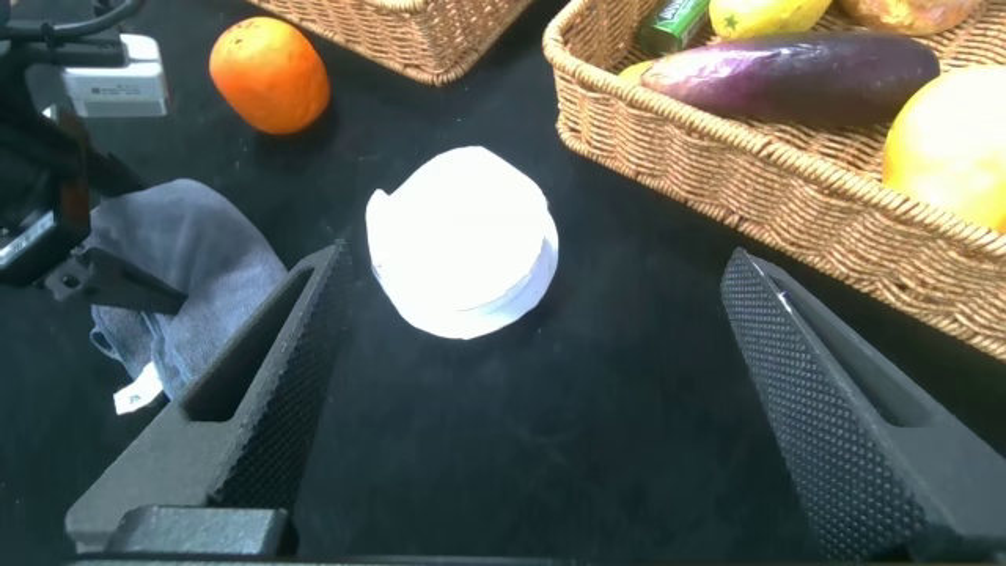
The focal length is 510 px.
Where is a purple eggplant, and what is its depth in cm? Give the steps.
Pixel: (829, 79)
Edge pixels: (790, 35), (790, 120)
Apparent size = 120 - 35 = 85 px
True size ≈ 4.2 cm
Depth = focal length · true size / apparent size = 510 · 4.2 / 85 = 25.2 cm
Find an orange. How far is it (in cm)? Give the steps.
Pixel: (268, 68)
Edge pixels: (235, 110), (305, 40)
Apparent size = √((305 - 235)² + (110 - 40)²) = 99 px
True size ≈ 6.8 cm
Depth = focal length · true size / apparent size = 510 · 6.8 / 99 = 35.0 cm
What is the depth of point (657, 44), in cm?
32.2
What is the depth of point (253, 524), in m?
0.07
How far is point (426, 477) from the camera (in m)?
0.25
